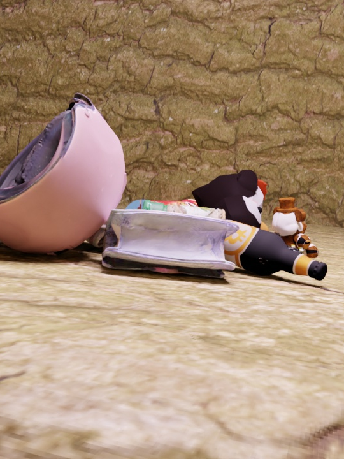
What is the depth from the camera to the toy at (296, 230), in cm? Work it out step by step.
Edges: (289, 196), (309, 257)
Real span across the view: about 11.3 cm
Span in the image = sqrt((309 - 289)^2 + (257 - 196)^2) = 64 px
Focal length: about 580 px
Distance = focal length * real span / span in the image = 580 * 11.3 / 64 = 102.4 cm
